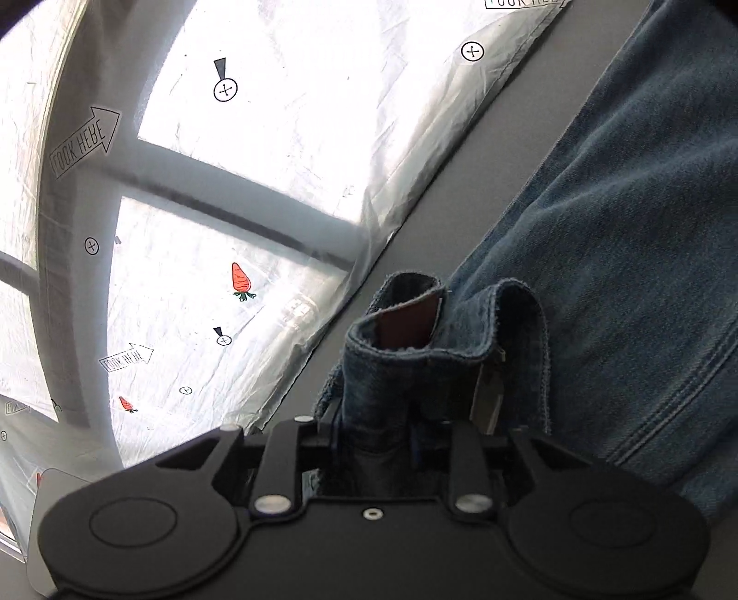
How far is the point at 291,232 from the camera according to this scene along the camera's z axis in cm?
42.5

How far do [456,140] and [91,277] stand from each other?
558 millimetres

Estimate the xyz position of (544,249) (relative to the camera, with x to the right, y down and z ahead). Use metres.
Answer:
(0.103, -0.044, 0.191)

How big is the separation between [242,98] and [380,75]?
0.158m

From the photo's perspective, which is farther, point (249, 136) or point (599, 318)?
point (249, 136)

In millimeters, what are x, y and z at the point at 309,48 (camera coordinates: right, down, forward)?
(-72, -290, 277)

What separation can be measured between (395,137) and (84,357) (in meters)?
0.683

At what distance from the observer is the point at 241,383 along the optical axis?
638mm

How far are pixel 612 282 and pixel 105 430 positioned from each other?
1.033 meters

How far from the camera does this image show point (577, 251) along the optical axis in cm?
17.4

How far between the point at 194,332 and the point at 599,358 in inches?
22.22

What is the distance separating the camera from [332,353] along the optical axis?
481 millimetres

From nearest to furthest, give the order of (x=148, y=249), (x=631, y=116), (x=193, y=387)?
1. (x=631, y=116)
2. (x=148, y=249)
3. (x=193, y=387)

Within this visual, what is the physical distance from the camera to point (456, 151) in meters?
0.368

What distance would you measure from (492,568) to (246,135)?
1.360 feet

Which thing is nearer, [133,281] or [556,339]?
[556,339]

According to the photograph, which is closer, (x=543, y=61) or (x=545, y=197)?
(x=545, y=197)

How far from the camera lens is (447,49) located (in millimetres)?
312

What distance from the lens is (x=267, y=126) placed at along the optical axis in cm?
32.8

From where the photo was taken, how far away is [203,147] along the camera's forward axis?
32.3 centimetres

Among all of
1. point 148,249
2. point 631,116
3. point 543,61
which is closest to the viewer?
point 631,116

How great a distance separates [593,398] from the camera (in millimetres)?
150

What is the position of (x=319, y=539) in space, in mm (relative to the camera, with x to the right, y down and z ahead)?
(-9, 36, 48)
